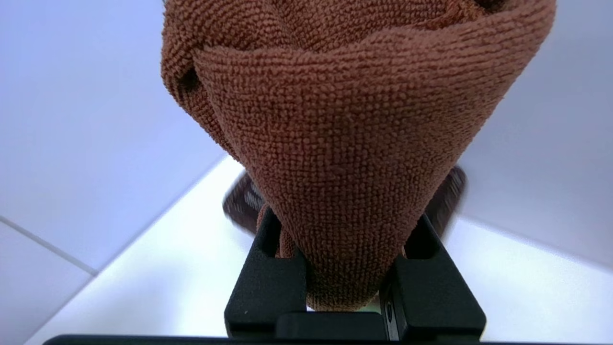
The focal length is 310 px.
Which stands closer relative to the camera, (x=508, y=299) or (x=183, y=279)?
(x=508, y=299)

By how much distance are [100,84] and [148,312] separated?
0.369m

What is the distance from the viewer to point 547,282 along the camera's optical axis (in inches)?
13.96

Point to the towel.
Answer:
(354, 143)

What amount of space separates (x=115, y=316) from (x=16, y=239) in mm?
189

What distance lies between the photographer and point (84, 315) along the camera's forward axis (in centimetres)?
52.7

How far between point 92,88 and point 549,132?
598 mm

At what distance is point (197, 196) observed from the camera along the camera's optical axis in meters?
0.664

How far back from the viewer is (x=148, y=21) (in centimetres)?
50.4

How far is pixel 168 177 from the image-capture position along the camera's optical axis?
2.060 feet

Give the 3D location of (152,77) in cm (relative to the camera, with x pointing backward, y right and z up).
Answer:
(-53.7, -27.3, 16.9)

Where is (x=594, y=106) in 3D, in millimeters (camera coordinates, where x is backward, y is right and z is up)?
(-241, 223, 53)

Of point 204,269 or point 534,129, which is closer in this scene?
point 534,129

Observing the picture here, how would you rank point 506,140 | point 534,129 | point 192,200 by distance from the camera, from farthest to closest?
point 192,200 → point 506,140 → point 534,129

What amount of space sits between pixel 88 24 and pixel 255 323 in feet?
1.817

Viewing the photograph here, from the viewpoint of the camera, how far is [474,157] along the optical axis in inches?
13.80

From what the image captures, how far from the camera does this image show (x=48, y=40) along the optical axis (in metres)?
0.424

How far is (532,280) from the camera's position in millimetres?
361
